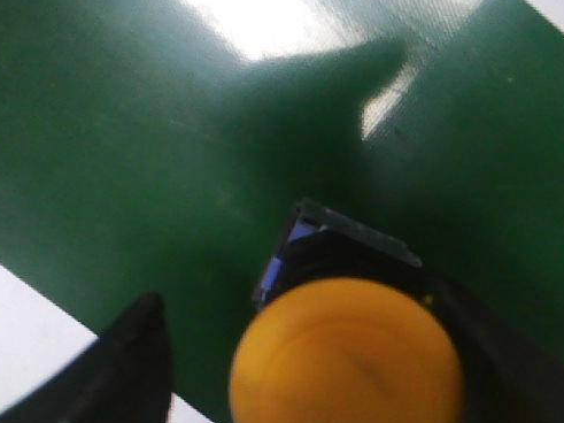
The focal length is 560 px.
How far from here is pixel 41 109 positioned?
0.521 ft

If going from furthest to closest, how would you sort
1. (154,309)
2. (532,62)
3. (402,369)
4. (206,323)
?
(206,323)
(532,62)
(154,309)
(402,369)

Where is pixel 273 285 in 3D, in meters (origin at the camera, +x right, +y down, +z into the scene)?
(-0.002, 0.016, 0.128)

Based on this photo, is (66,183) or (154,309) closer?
(154,309)

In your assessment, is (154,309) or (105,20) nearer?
(154,309)

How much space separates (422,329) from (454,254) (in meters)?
0.072

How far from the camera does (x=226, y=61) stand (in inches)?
6.02

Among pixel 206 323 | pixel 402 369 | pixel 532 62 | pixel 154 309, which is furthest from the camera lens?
pixel 206 323

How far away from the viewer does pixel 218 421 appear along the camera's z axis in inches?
6.90

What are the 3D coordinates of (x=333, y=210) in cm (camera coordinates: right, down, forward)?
(1.5, 0.0, 15.9)

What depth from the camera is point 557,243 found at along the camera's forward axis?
0.158 m

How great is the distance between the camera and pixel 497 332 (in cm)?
10.1

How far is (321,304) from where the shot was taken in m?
0.093

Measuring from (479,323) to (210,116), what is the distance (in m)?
0.089

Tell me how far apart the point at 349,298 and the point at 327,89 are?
76 mm

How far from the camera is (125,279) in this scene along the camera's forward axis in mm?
168

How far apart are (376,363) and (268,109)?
0.280 feet

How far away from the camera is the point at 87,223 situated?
0.542 ft

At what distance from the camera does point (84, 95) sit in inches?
6.19

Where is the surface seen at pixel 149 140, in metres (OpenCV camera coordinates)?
(-0.037, -0.020, 0.159)

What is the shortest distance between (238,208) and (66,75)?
6.0 centimetres

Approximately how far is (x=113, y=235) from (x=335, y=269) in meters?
0.077
